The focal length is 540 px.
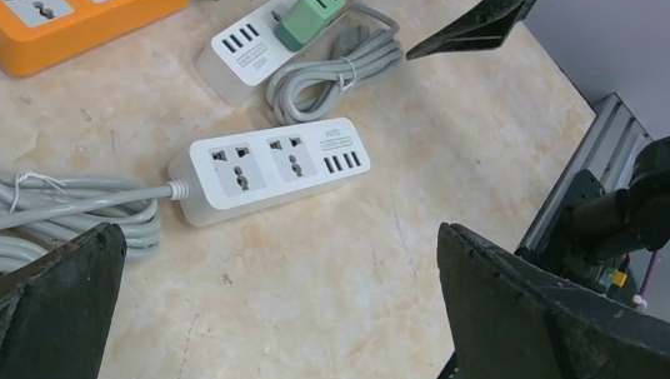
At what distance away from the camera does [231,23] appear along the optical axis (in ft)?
1.472

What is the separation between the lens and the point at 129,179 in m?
0.332

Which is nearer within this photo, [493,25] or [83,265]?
[83,265]

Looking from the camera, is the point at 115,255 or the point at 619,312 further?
the point at 115,255

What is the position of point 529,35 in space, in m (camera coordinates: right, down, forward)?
(0.261, -0.209, 0.752)

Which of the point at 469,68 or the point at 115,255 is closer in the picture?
the point at 115,255

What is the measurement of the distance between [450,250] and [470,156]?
441 millimetres

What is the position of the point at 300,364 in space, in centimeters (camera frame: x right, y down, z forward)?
(-2.4, 11.8, 36.8)

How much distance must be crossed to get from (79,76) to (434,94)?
0.358 metres

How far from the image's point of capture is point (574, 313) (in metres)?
0.090

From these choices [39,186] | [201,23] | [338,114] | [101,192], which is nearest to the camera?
[39,186]

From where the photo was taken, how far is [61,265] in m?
0.106

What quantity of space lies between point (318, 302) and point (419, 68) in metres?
0.296

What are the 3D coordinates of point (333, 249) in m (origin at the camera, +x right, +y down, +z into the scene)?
(-0.003, 0.046, 0.420)

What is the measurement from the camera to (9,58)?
308 mm

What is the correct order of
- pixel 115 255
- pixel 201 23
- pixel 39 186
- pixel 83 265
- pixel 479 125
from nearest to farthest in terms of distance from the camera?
1. pixel 83 265
2. pixel 115 255
3. pixel 39 186
4. pixel 201 23
5. pixel 479 125

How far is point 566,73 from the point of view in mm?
843

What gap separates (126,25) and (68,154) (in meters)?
0.108

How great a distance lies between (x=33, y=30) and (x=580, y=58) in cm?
75.6

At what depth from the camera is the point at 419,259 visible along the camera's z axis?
0.470 metres

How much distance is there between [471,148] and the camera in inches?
22.67

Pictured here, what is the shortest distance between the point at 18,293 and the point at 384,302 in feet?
1.178

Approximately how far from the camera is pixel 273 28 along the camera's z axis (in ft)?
1.415
